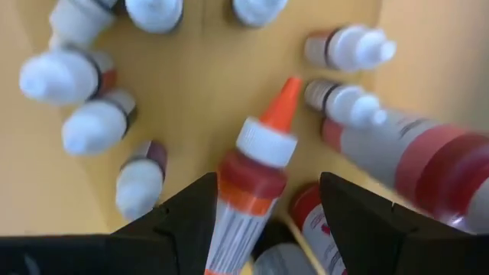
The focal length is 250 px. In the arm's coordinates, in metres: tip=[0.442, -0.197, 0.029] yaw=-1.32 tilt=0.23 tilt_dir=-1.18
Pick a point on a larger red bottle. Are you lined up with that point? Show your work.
Larger red bottle: at (252, 178)
Going straight down, the gripper lands at: (268, 179)
Offset right in the picture ≈ -0.007 m
Offset up in the picture ≈ 0.001 m
Picture right, in the arm's axes = (cos(yaw), sin(yaw)) = (cos(-1.32), sin(-1.32)) = (0.248, -0.969)
Picture up, in the arm's axes = (-sin(yaw), cos(yaw)) = (0.969, 0.248)
Move = offset right · picture right + offset up · picture up = -0.007 · (0.248, -0.969) + 0.001 · (0.969, 0.248) = (-0.001, 0.007) m
Target = tip + move = (0.442, -0.197) + (-0.001, 0.007) = (0.441, -0.190) m
Length of the move = √((-0.001)² + 0.007²) = 0.007 m
Lined up (within 0.02 m)? 0.007 < 0.02, so yes
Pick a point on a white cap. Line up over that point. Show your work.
White cap: at (58, 82)
Going straight down, the gripper lands at: (268, 179)
Offset right in the picture ≈ -0.069 m
Offset up in the picture ≈ 0.045 m
Picture right, in the arm's axes = (cos(yaw), sin(yaw)) = (cos(-1.32), sin(-1.32)) = (0.248, -0.969)
Picture up, in the arm's axes = (-sin(yaw), cos(yaw)) = (0.969, 0.248)
Move = offset right · picture right + offset up · picture up = -0.069 · (0.248, -0.969) + 0.045 · (0.969, 0.248) = (0.026, 0.078) m
Target = tip + move = (0.442, -0.197) + (0.026, 0.078) = (0.468, -0.119) m
Length of the move = √(0.026² + 0.078²) = 0.082 m
Lined up before moving (within 0.02 m)? 0.082 ≥ 0.02, so no
